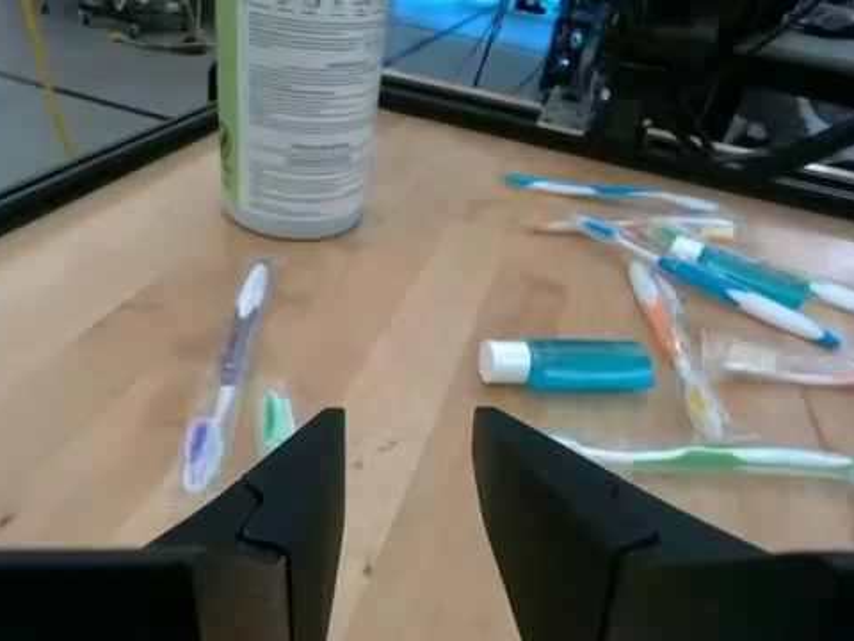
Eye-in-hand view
If I tell a helper to swap the green-bristled toothbrush at x=785, y=462 with the green accent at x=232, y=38, in which direction would they carry the green accent across the image, right or left? right
If a grasp were aimed at the exact centre of this view, on which side of the gripper would the green accent be, right or left? left
If the hand sits mid-frame, which side of it, left or right, has more room to spare because of the pale toothbrush at x=655, y=294? left
If a loop walks image rows from top to bottom, which of the green-bristled toothbrush at x=785, y=462 or the green accent does it hit first? the green accent
Suppose a gust pushed the green-bristled toothbrush at x=785, y=462 rightward in the camera's view. Would that bring it nearer to the white cap at x=504, y=355 side to side? no
Suppose a toss meant for the white cap at x=504, y=355 hit the pale toothbrush at x=655, y=294 instead. Did it go wide to the right or left of the target, as seen by the camera? right
